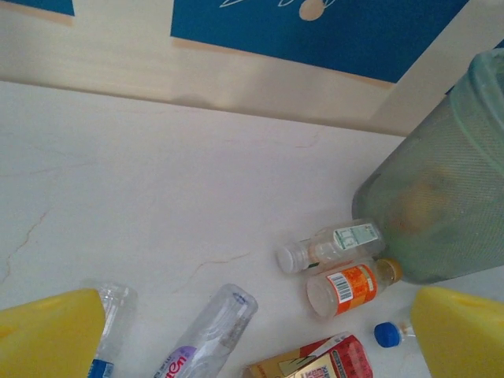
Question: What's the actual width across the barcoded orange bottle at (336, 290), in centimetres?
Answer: about 5.1 centimetres

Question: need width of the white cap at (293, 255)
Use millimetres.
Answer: about 43 millimetres

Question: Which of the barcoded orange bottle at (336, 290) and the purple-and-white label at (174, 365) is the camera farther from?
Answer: the barcoded orange bottle

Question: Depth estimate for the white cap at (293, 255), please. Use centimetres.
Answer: about 42.0 centimetres

